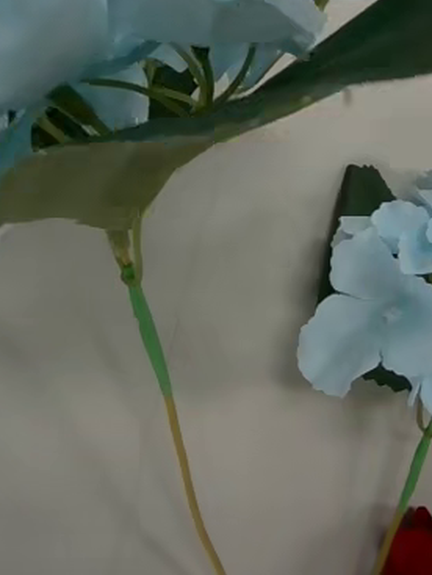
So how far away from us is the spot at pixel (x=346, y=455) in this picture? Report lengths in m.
0.282 m
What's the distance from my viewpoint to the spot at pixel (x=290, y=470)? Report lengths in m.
0.267 m
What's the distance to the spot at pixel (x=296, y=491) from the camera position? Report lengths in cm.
27.1 cm
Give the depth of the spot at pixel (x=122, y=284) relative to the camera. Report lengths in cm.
21.4 cm
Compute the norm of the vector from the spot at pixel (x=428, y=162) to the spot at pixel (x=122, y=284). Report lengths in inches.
6.1 in
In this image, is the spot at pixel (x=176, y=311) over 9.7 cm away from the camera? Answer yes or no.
yes
